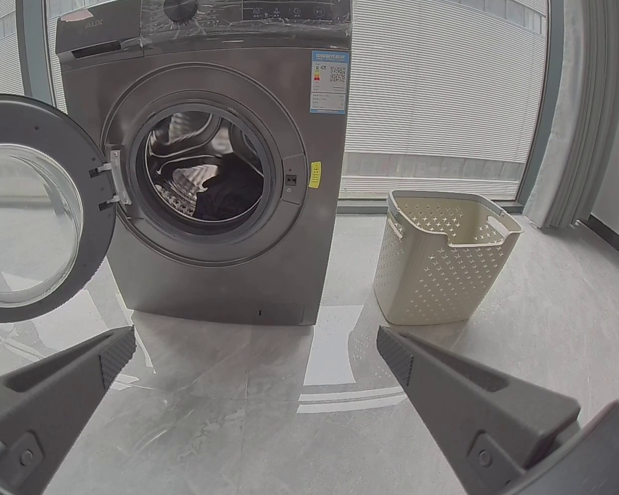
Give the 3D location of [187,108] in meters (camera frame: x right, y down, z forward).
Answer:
(-0.216, -0.251, 0.392)

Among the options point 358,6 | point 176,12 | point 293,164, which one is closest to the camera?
point 176,12

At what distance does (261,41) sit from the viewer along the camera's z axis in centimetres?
34.1

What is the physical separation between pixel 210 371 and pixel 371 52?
130.3cm

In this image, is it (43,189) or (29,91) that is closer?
(43,189)

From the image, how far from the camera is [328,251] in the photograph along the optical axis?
61.9 centimetres

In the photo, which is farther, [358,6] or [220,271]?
[358,6]

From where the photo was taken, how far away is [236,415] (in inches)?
21.84

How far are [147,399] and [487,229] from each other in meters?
1.103

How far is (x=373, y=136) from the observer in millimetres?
1173

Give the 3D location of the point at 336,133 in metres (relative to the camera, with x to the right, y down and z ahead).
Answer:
(0.056, -0.208, 0.460)

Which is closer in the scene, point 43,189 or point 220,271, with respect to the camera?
point 43,189

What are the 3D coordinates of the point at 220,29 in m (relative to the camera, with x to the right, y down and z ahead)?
(-0.131, -0.354, 0.315)

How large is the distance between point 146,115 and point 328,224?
443 mm

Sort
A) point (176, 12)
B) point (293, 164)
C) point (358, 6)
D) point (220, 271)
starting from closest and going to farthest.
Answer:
1. point (176, 12)
2. point (293, 164)
3. point (220, 271)
4. point (358, 6)

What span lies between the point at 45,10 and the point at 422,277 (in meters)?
2.026

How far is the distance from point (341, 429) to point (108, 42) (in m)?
0.940

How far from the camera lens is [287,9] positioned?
314mm

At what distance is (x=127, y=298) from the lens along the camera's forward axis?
675mm

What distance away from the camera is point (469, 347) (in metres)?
0.770

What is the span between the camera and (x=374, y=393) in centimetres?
64.6

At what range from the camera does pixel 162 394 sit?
548mm

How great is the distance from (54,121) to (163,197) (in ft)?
0.958
